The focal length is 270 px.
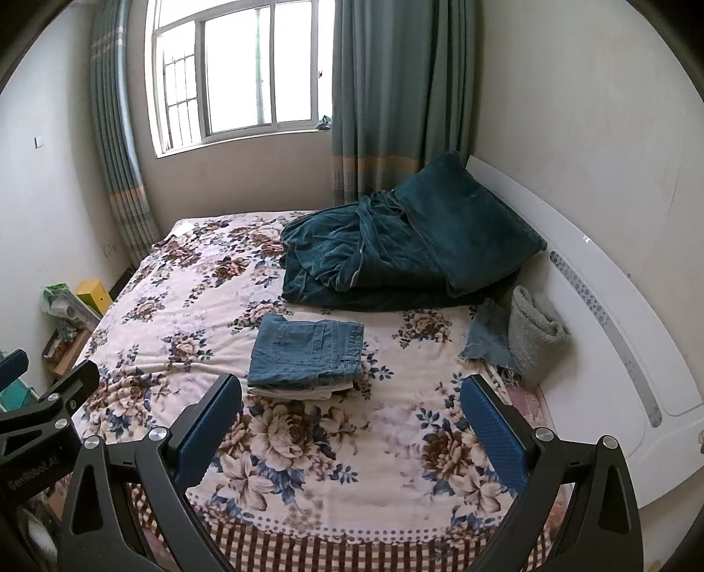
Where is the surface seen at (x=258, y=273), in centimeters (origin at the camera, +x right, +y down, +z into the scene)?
(-41.8, -11.9, 118.6)

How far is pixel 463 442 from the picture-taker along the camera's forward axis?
24.93 inches

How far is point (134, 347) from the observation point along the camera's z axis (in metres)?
0.825

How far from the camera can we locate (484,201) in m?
0.956

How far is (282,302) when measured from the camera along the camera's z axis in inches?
41.01

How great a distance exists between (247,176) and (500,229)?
1667 millimetres

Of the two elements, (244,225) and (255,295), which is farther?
(244,225)

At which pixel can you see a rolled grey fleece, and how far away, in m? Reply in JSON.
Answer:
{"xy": [535, 335], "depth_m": 0.703}

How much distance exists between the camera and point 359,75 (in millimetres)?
1186

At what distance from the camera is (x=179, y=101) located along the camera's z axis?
1423 millimetres

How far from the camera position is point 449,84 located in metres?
1.175

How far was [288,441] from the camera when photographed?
0.640 metres

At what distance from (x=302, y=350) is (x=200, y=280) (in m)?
0.742

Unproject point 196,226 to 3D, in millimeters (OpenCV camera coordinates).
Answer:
(-1040, -492, 1577)

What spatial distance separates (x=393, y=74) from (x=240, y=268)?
4.642 ft

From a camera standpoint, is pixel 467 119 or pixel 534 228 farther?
pixel 467 119

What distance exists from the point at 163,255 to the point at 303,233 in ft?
2.975

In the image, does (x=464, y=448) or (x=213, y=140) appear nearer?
(x=464, y=448)

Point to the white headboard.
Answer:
(616, 317)
